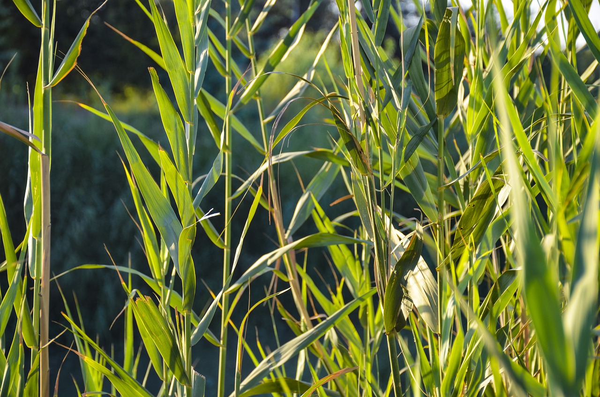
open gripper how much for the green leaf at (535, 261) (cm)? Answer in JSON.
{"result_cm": 3}
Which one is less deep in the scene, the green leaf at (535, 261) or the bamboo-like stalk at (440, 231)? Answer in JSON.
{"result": "green leaf"}
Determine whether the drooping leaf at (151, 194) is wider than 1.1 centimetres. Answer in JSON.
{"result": true}
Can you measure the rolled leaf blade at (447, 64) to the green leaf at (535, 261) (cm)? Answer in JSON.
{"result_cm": 50}
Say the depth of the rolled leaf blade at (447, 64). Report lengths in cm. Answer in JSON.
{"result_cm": 103}
